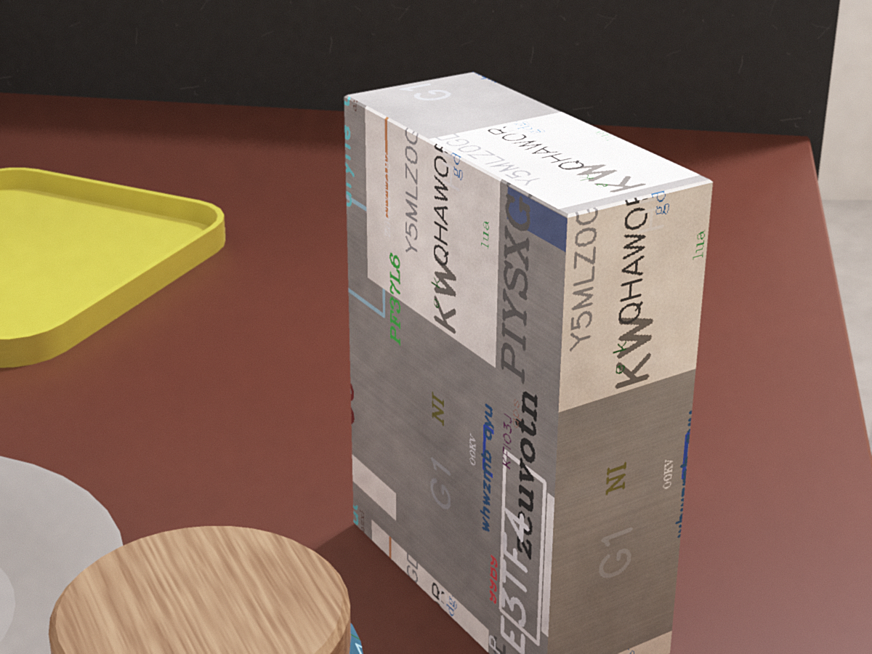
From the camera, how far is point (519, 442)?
53.9 cm

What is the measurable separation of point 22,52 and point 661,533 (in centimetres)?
82.9

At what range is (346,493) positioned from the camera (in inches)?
27.59

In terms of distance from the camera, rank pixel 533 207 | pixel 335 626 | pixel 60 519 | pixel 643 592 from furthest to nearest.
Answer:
pixel 60 519, pixel 643 592, pixel 533 207, pixel 335 626

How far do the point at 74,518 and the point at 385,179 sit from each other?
205 mm

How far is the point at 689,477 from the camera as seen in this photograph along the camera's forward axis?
71.4 centimetres

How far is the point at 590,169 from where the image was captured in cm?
51.8

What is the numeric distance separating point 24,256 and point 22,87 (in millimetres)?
345

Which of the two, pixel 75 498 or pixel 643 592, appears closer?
pixel 643 592

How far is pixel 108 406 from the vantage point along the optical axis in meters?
0.772

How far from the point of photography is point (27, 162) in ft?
3.582

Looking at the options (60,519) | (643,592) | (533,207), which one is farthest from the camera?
(60,519)

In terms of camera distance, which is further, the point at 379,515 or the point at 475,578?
the point at 379,515

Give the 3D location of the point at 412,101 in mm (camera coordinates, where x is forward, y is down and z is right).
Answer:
(584, -86, -9)

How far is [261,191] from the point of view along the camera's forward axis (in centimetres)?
104.3

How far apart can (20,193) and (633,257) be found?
63.2 centimetres

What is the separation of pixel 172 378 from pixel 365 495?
0.182 metres

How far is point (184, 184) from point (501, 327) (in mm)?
567

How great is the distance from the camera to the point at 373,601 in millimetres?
627

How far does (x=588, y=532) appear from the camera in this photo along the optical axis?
1.783 ft

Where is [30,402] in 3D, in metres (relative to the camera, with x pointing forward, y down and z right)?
(0.775, 0.039, -0.206)

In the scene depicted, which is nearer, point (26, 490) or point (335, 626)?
point (335, 626)

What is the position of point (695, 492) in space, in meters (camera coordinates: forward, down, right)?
(0.703, 0.076, 0.119)
